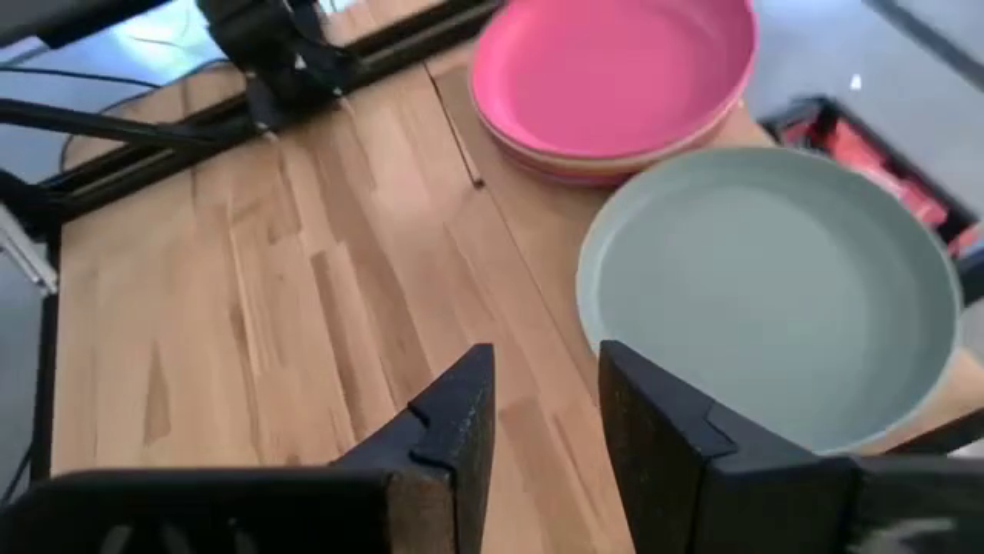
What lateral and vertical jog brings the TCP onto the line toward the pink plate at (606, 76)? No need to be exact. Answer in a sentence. The offset is 7 centimeters right and 7 centimeters up.
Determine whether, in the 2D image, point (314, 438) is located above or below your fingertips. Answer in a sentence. In the 2D image, point (314, 438) is below the fingertips.
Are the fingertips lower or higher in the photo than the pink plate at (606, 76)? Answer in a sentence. In the photo, the fingertips appear lower than the pink plate at (606, 76).
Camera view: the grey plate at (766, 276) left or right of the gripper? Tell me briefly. Right, no doubt.
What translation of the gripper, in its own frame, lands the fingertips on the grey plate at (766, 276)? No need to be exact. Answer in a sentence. The hand-frame displacement from the fingertips to the grey plate at (766, 276) is 14 centimeters right, 5 centimeters down and 18 centimeters forward.
